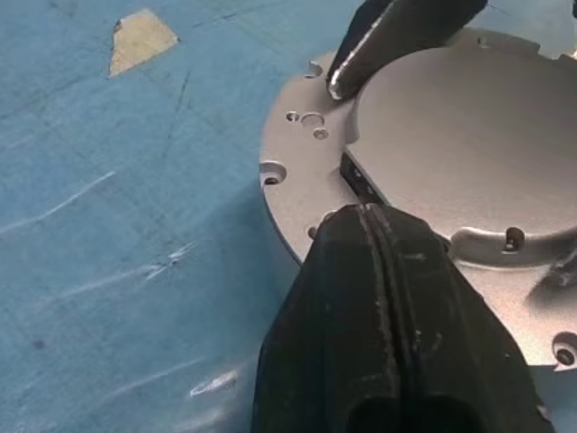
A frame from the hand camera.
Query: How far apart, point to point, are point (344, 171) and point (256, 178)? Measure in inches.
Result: 2.0 in
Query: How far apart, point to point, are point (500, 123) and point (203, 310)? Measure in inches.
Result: 3.0 in
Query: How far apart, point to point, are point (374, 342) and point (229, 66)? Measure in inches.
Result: 5.4 in
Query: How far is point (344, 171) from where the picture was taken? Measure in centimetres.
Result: 11.0 cm
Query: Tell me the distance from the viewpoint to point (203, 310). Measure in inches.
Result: 5.2 in
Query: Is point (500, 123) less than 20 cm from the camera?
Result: yes
